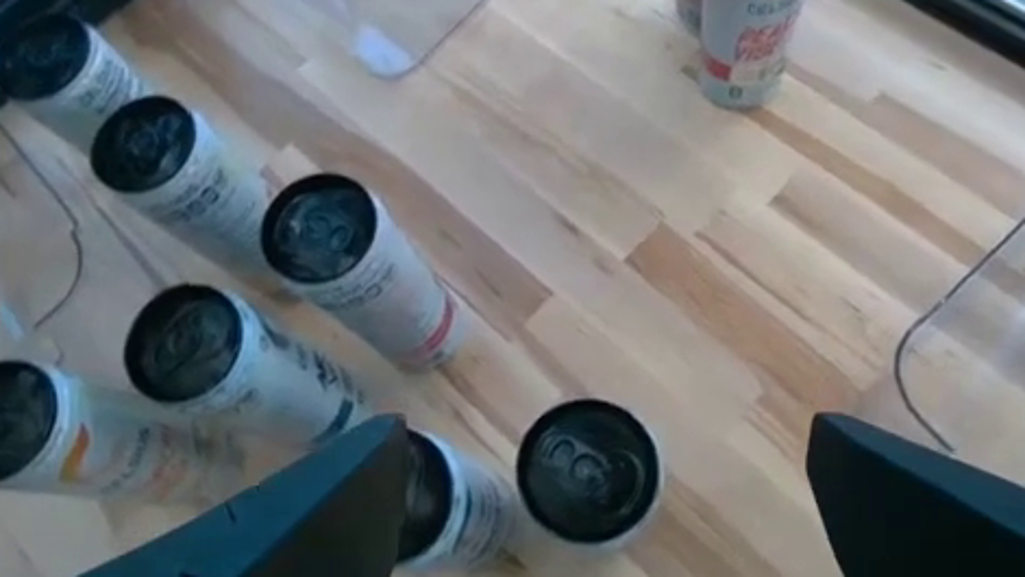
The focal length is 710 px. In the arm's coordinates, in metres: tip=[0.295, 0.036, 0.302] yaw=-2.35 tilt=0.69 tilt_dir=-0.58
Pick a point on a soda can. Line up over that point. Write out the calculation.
Soda can: at (220, 366)
Going straight down, the gripper lands at: (650, 504)
Gap right in the image ≈ -0.179 m
Gap up in the image ≈ 0.058 m
Image right, in the arm's axes = (cos(yaw), sin(yaw)) = (cos(-2.35), sin(-2.35)) = (-0.703, -0.711)
Image up, in the arm's axes = (-sin(yaw), cos(yaw)) = (0.711, -0.703)
Move = gap right × image right + gap up × image up = -0.179 × (-0.703, -0.711) + 0.058 × (0.711, -0.703) = (0.167, 0.086) m
New position = tip + move = (0.295, 0.036) + (0.167, 0.086) = (0.462, 0.122) m
Length of the move = √(0.167² + 0.086²) = 0.188 m
Lined up to begin with (within 0.02 m)? 0.188 ≥ 0.02, so no
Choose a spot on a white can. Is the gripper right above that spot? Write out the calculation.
White can: at (342, 253)
Going straight down, the gripper lands at: (650, 504)
Gap right in the image ≈ -0.129 m
Gap up in the image ≈ 0.108 m
Image right, in the arm's axes = (cos(yaw), sin(yaw)) = (cos(-2.35), sin(-2.35)) = (-0.703, -0.711)
Image up, in the arm's axes = (-sin(yaw), cos(yaw)) = (0.711, -0.703)
Move = gap right × image right + gap up × image up = -0.129 × (-0.703, -0.711) + 0.108 × (0.711, -0.703) = (0.167, 0.016) m
New position = tip + move = (0.295, 0.036) + (0.167, 0.016) = (0.462, 0.052) m
Length of the move = √(0.167² + 0.016²) = 0.168 m
Lined up (within 0.02 m)? 0.168 ≥ 0.02, so no
